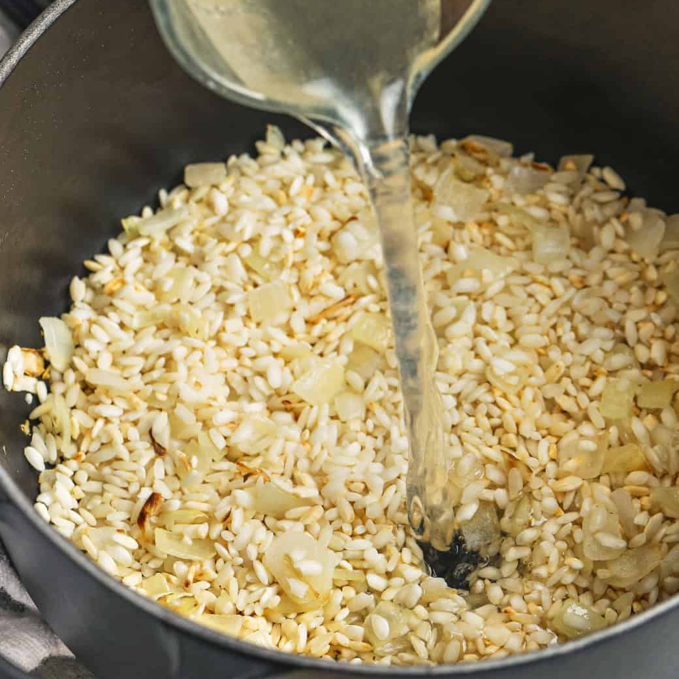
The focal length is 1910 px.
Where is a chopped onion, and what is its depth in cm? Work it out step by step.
Position in the image: (301, 567)
Edges: (280, 533), (322, 602)
Size in pixels = √((322 - 280)² + (602 - 533)²) = 81 px
True size ≈ 2.1 cm
Depth = focal length · true size / size in pixels = 1910 · 2.1 / 81 = 49.5 cm
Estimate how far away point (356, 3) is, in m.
0.41
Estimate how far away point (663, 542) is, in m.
0.51
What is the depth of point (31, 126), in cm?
51.7
